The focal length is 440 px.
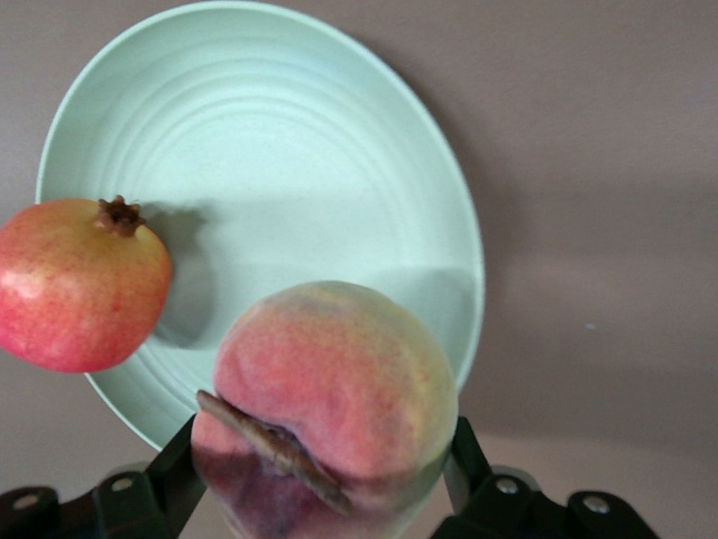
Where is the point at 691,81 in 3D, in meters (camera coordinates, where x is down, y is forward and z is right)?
(-0.070, 0.158, 0.121)

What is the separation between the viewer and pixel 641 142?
0.17 metres

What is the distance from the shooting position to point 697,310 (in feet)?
0.57

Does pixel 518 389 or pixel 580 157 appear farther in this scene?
pixel 518 389

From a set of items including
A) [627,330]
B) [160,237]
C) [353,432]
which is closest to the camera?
[353,432]

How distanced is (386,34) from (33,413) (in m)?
0.34

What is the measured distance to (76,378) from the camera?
11.23 inches

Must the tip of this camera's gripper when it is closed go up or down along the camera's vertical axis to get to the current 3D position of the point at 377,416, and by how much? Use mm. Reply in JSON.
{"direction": "up", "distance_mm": 23}

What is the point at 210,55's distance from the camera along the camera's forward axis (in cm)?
19.2

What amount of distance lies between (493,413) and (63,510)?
17.2 centimetres

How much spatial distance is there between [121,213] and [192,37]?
3.26 inches

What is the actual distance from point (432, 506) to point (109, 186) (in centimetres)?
24.2

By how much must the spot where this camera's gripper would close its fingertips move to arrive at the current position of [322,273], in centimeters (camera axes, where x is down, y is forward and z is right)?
(-5.9, 4.9, -0.8)

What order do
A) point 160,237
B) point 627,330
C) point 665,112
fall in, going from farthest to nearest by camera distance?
point 160,237
point 627,330
point 665,112

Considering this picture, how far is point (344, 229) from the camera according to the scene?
8.04 inches

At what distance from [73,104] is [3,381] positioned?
223 millimetres

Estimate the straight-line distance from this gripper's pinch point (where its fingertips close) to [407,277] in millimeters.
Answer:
74

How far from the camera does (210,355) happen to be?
0.798ft

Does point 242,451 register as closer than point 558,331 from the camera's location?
Yes

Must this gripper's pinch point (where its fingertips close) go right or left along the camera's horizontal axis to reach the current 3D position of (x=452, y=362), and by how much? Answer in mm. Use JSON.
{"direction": "right", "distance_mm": 49}

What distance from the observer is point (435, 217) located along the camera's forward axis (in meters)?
0.18

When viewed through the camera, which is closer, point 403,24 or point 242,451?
point 242,451

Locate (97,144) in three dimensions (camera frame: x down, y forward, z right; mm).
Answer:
(-64, 216, -133)

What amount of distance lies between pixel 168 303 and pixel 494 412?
183 millimetres

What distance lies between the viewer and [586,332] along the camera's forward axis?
7.41 inches

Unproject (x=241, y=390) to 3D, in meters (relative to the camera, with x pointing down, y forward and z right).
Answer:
(0.032, 0.117, -0.032)

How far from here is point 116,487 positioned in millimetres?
107
